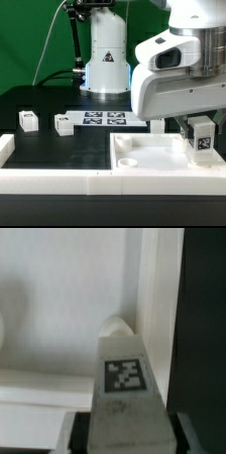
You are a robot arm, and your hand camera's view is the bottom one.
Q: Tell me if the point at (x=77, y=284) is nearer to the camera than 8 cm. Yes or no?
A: No
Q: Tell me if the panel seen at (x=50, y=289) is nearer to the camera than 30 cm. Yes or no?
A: Yes
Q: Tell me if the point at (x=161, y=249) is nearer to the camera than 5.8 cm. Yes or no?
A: No
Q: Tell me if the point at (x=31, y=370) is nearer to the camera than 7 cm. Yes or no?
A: No
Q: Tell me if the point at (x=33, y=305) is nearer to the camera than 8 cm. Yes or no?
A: No
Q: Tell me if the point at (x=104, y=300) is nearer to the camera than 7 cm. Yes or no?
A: No
